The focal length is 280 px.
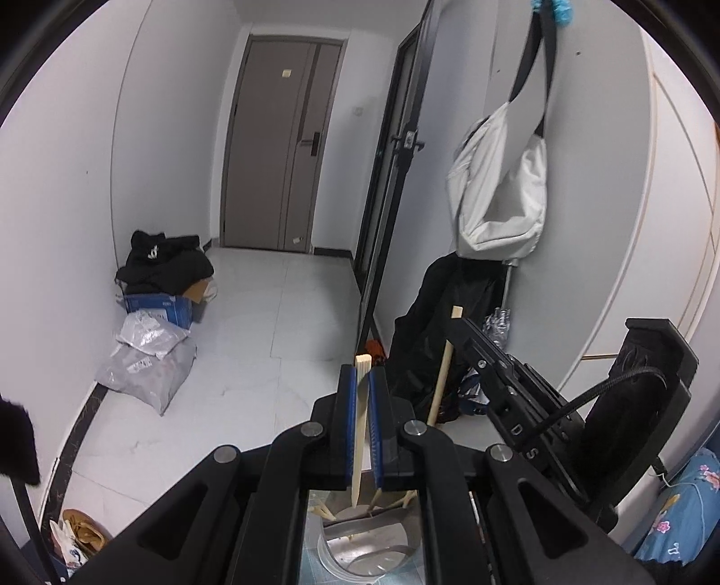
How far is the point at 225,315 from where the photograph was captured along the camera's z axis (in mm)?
1453

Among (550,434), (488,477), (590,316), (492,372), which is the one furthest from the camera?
(590,316)

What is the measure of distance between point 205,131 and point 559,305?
231.4 cm

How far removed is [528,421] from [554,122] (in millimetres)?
558

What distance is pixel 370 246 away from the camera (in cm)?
210.8

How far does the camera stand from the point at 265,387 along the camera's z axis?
108.1 cm

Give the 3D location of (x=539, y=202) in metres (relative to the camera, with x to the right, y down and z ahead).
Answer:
(0.319, -0.185, 0.389)

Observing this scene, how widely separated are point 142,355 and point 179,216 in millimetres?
1095

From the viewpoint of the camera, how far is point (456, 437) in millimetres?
660

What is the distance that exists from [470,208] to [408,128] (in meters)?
0.54

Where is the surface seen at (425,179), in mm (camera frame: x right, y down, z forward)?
(249, -476, 937)

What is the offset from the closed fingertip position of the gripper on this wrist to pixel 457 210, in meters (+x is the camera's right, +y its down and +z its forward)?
(0.170, -0.201, 0.307)

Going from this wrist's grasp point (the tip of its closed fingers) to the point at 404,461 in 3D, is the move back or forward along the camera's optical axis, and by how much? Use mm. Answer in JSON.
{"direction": "back", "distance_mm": 59}

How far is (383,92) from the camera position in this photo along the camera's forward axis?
1842 millimetres

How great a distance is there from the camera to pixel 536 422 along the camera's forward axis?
0.342 feet

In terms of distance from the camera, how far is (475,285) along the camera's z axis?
50.5 cm

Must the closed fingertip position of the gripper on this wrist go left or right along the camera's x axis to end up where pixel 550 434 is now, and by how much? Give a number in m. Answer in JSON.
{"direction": "right", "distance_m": 0.091}

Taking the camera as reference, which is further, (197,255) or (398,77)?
(398,77)

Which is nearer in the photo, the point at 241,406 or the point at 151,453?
the point at 151,453

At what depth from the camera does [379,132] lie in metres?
2.03

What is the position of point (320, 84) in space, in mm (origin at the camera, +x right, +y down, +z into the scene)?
(-321, -1848, 1737)

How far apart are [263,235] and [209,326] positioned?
1.30 meters

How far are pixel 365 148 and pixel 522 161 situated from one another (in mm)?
2026

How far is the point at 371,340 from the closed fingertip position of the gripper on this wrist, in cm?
123.1

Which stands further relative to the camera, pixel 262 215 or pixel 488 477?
pixel 262 215

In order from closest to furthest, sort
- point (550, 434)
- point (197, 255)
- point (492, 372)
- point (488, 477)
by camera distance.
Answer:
1. point (488, 477)
2. point (550, 434)
3. point (492, 372)
4. point (197, 255)

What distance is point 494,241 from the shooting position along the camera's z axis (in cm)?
41.6
